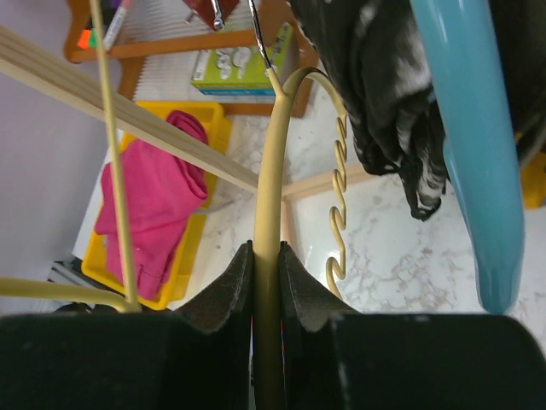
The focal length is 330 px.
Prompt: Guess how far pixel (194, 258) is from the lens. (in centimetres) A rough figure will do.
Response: Approximately 61 cm.

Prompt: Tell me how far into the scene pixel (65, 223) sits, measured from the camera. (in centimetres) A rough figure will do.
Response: Approximately 82 cm.

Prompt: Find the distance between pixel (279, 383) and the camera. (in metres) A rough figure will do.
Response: Approximately 0.10 m.

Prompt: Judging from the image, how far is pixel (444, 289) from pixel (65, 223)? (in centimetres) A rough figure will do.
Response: Approximately 84 cm.

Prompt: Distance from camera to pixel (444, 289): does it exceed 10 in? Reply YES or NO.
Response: YES.

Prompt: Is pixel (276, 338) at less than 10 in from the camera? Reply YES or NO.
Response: YES.

